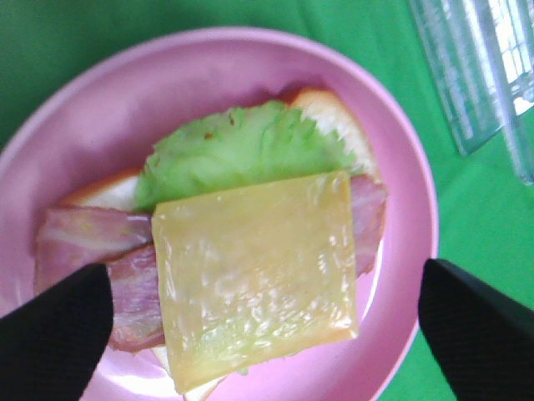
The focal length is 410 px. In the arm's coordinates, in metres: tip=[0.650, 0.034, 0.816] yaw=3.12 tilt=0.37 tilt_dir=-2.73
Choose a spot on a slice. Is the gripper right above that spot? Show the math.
Slice: at (256, 267)
Going straight down, the gripper lands at: (220, 234)
Error right in the picture ≈ 0.015 m
Error up in the picture ≈ -0.016 m
Picture right, in the arm's axes = (cos(yaw), sin(yaw)) = (cos(3.12), sin(3.12)) = (-1.000, 0.022)
Picture up, in the arm's axes = (-sin(yaw), cos(yaw)) = (-0.022, -1.000)
Move = error right × picture right + error up × picture up = 0.015 × (-1.000, 0.022) + (-0.016) × (-0.022, -1.000) = (-0.015, 0.016) m
Goal = tip + move = (0.650, 0.034) + (-0.015, 0.016) = (0.635, 0.050) m
Length of the move = √((-0.015)² + 0.016²) = 0.022 m
Lined up (within 0.02 m)? 0.022 ≥ 0.02, so no
